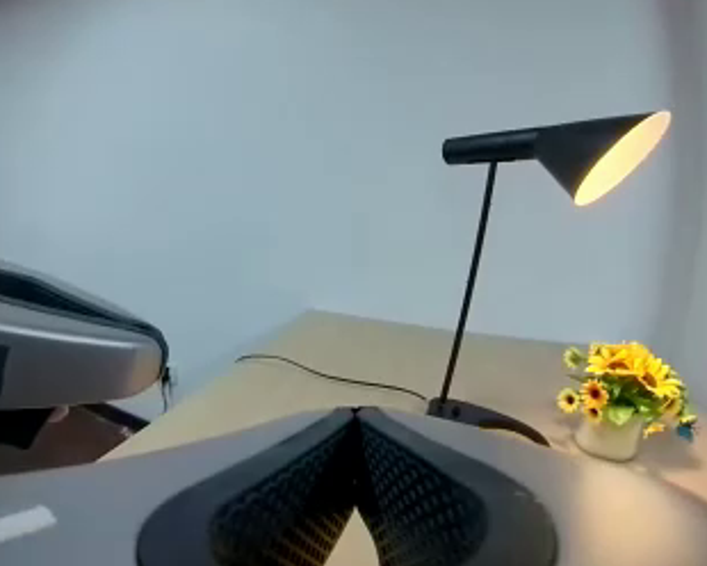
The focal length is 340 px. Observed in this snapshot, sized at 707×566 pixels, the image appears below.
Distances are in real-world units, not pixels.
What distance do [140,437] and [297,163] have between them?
87.6 cm

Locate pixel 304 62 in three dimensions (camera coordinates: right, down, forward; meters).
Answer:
(-0.162, -0.713, 0.978)

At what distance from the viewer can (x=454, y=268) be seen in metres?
1.009

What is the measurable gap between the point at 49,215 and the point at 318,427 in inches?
74.63

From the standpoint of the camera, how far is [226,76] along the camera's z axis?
103.0 cm

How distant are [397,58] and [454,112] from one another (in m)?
0.252

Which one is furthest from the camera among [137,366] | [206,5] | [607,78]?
[206,5]

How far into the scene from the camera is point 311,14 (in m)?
0.943

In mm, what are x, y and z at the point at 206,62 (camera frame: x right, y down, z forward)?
(-538, -784, 1034)

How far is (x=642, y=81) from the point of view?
2.605 ft

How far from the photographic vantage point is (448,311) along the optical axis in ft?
3.390

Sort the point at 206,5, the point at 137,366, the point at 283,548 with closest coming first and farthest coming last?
the point at 283,548, the point at 137,366, the point at 206,5

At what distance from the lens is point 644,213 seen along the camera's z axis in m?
0.872

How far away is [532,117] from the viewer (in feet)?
2.920

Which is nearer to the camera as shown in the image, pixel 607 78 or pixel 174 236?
pixel 607 78

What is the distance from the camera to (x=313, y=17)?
0.943 metres

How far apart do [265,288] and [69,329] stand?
3.456ft

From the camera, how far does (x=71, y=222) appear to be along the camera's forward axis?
1.267 meters

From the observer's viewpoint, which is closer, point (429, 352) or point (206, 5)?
point (429, 352)

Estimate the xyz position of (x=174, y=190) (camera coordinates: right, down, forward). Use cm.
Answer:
(-65.4, -32.6, 113.8)

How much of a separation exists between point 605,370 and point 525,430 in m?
0.155

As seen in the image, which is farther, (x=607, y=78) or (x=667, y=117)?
(x=607, y=78)

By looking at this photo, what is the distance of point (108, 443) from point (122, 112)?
55.42 inches
